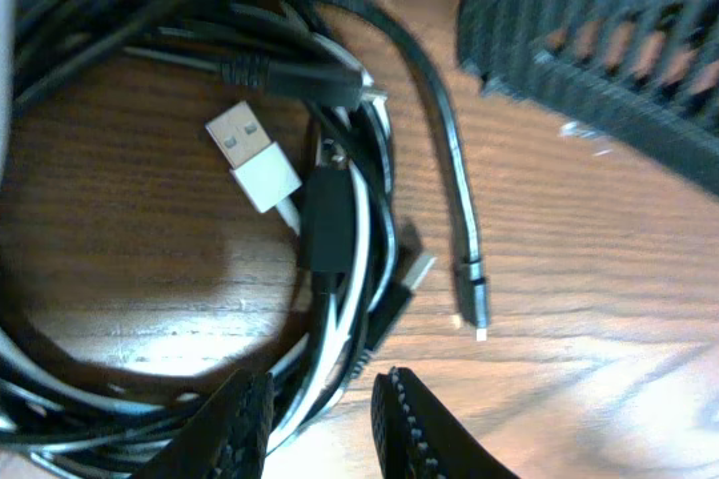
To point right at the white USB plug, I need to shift 1.5 cm to the left and 3.9 cm up.
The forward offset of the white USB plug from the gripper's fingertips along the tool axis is 3.9 cm.
